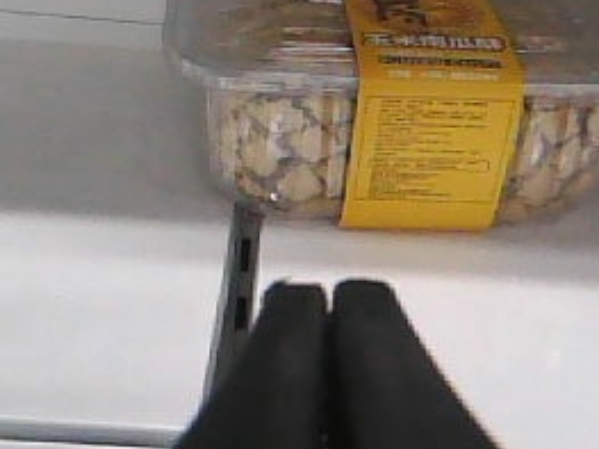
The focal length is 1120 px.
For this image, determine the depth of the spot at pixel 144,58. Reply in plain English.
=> The camera is 69.8 cm from the spot at pixel 144,58.
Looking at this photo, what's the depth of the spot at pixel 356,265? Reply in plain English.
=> Depth: 51.2 cm.
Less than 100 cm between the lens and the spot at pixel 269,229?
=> yes
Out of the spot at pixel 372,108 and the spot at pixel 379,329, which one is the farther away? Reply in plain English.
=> The spot at pixel 372,108 lies farther out.
